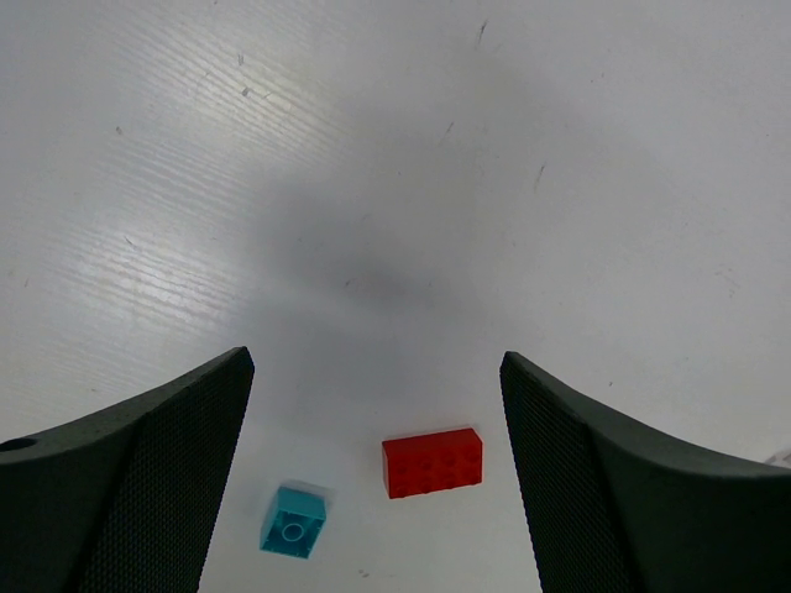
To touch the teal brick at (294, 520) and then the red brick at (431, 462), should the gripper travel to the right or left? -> Right.
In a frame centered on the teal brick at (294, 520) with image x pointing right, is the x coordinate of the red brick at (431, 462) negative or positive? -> Positive.
